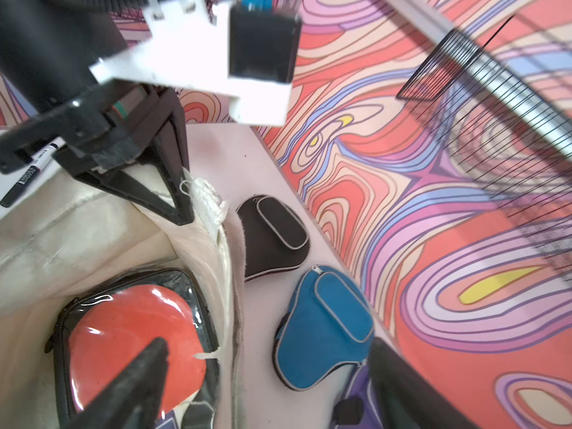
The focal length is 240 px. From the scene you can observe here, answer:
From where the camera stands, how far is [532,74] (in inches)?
15.72

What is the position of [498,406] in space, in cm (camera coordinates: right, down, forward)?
(42.4, 35.9, 52.3)

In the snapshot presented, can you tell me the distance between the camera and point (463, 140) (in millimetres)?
477

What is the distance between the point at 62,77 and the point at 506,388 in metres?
0.770

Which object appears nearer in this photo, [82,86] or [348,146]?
[82,86]

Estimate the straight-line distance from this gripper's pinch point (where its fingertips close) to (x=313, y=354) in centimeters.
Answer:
42.0

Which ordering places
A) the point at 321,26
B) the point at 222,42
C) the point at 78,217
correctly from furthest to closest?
the point at 321,26, the point at 78,217, the point at 222,42

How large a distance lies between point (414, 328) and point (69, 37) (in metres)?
0.730

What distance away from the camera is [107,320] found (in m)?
0.309

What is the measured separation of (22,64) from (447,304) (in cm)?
69.9

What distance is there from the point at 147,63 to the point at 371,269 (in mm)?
652

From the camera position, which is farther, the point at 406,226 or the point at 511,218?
the point at 406,226

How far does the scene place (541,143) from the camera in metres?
0.404

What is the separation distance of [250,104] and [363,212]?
22.28 inches

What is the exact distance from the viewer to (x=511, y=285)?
0.478 metres

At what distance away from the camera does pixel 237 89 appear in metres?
0.119

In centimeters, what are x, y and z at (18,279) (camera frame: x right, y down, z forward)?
(-21.6, 4.9, 17.4)

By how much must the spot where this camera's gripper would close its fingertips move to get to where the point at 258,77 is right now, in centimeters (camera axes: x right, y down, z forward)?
(-0.6, -11.3, 2.1)

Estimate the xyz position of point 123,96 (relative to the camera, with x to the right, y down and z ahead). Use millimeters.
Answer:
(-78, -53, 109)

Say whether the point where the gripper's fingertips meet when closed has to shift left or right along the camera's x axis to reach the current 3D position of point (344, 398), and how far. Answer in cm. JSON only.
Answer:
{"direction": "right", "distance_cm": 11.7}

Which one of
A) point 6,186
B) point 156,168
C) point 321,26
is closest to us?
point 156,168

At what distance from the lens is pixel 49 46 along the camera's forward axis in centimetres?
9.9

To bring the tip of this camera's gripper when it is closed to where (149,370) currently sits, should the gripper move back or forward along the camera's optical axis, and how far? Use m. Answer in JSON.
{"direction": "back", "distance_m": 0.022}

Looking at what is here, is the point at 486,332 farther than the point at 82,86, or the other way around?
the point at 486,332

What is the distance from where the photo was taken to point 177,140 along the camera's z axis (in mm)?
162

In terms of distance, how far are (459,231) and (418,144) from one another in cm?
18.4

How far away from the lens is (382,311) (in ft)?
2.152
